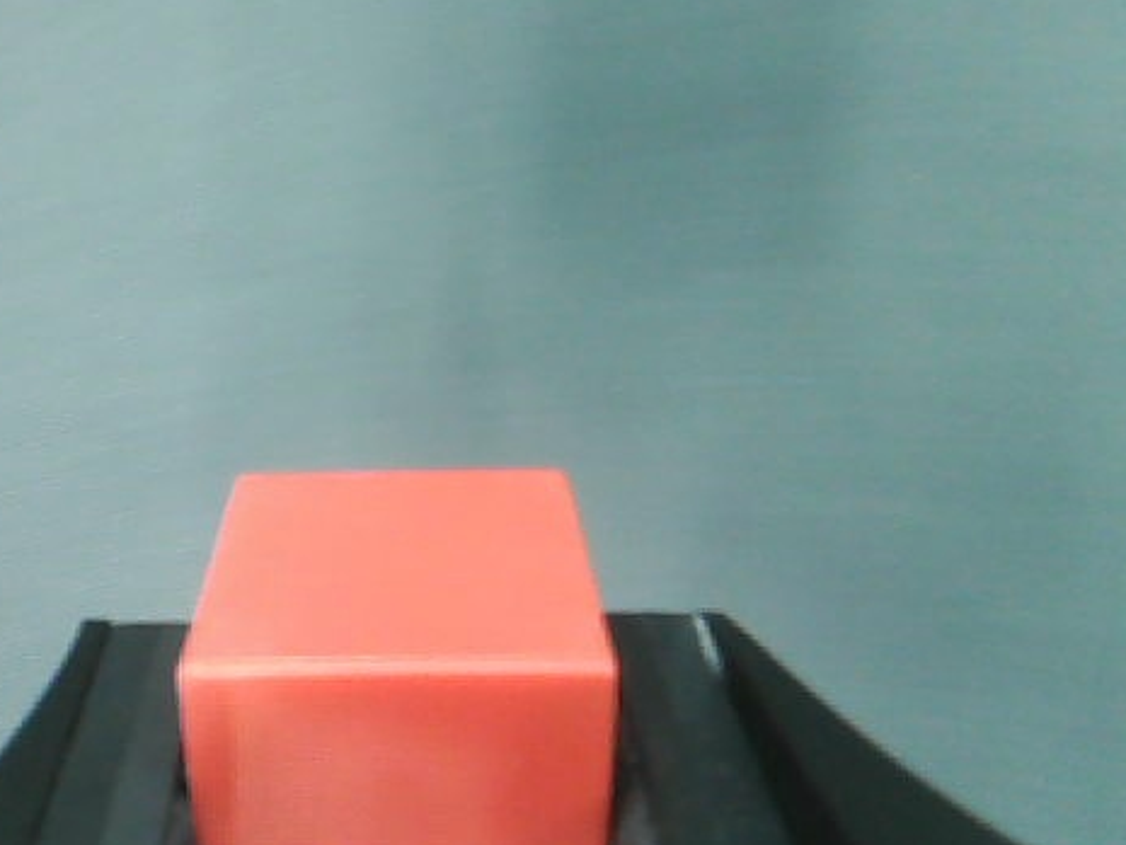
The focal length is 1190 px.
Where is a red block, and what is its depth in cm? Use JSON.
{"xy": [398, 667], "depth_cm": 9.0}
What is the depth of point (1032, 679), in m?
0.240
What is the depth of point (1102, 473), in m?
0.239
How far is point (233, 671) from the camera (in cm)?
9.0
